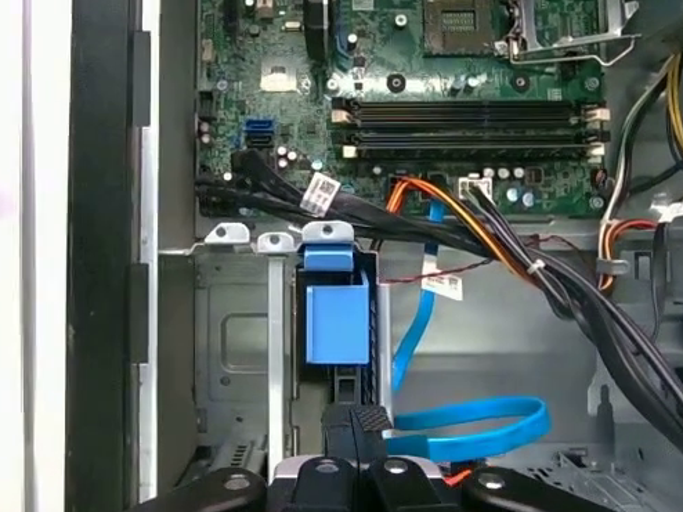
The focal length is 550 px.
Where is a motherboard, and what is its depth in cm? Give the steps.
Position in the image: (361, 13)
Edge pixels: (199, 49), (585, 49)
Span in the image = 585 − 199 = 386 px
Physical span ≈ 22.8 cm
Depth = focal length × physical span ÷ span in the image = 550 × 22.8 ÷ 386 = 32.5 cm
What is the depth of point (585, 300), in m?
0.257
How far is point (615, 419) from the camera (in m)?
0.279
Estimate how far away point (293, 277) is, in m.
0.193
